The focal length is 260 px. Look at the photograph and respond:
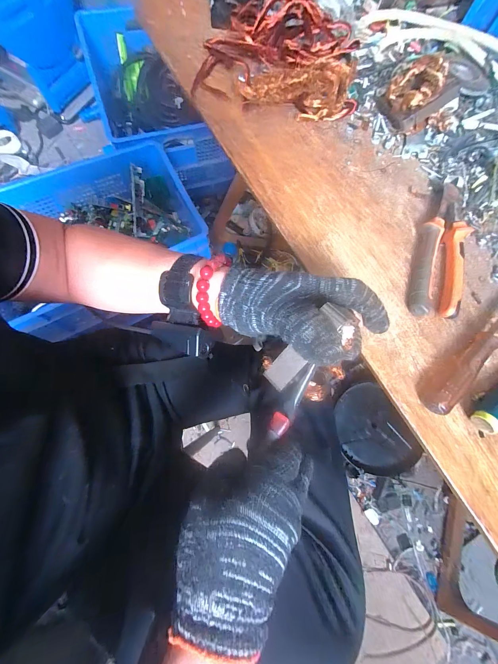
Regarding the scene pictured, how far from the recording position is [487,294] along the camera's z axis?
13.25 inches

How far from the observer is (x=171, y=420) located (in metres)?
0.415

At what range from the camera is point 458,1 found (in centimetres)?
44.7

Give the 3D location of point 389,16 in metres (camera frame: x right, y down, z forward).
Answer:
(0.231, -0.520, 0.428)

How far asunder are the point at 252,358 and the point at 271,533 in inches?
11.90

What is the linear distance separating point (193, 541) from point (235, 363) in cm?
30.0

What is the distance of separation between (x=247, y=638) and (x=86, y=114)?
1.672 meters

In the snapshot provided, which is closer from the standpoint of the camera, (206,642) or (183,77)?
(206,642)

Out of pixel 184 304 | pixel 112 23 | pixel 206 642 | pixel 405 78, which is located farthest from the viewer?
pixel 112 23

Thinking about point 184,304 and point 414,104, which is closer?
point 184,304

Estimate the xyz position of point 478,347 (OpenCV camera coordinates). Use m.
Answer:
(0.264, 0.018, 0.299)

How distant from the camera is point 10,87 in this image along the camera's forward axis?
1126mm

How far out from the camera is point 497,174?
0.368m

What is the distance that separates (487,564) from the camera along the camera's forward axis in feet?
2.848

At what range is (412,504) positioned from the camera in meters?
0.951

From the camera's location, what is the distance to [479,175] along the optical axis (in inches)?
14.54

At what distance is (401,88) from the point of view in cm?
35.9

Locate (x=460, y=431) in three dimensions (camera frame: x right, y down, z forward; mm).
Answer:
(242, 114, 296)

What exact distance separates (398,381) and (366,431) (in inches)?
30.05

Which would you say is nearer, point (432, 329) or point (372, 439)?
point (432, 329)

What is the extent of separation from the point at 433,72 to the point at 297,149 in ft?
0.624

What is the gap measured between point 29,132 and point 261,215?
111.9 centimetres

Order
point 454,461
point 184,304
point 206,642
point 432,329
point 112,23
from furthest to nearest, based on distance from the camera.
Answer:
point 112,23, point 432,329, point 454,461, point 184,304, point 206,642
